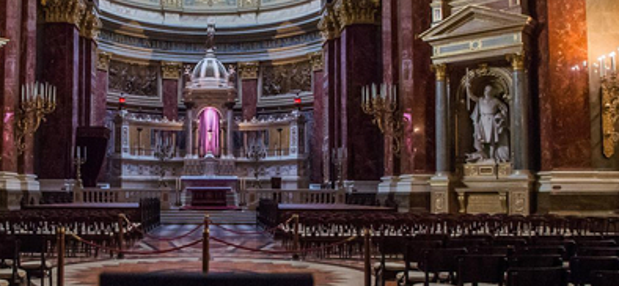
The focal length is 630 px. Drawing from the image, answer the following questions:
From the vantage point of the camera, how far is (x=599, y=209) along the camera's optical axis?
49.2 feet

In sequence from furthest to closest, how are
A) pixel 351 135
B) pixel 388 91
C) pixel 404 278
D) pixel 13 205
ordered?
pixel 351 135, pixel 388 91, pixel 13 205, pixel 404 278

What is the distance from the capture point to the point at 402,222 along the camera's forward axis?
12375 millimetres

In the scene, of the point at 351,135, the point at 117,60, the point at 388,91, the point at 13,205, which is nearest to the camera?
the point at 13,205

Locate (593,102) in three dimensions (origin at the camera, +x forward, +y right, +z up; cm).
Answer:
(1537, 619, 87)

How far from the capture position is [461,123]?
18.6 metres

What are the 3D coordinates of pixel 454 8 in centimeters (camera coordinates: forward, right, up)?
(1850, 389, 369)

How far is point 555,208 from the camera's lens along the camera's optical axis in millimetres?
15154

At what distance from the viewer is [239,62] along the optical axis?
126ft

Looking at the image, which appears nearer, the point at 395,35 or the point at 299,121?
the point at 395,35

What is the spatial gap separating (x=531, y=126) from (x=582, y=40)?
7.82 feet

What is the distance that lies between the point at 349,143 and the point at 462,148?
7633mm

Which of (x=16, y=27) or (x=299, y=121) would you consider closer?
(x=16, y=27)

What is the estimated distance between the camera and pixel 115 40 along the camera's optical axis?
35.6m

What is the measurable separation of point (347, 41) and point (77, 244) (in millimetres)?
15901

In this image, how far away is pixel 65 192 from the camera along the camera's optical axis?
22.9 metres

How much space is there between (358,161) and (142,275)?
80.4ft

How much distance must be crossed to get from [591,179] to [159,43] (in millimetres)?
28132

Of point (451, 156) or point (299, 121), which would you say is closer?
point (451, 156)

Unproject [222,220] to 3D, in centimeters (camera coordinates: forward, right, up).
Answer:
(2280, -320, -283)

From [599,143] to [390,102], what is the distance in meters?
6.31

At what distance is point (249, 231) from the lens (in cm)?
1897

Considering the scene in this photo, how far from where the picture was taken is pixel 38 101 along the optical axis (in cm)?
1893
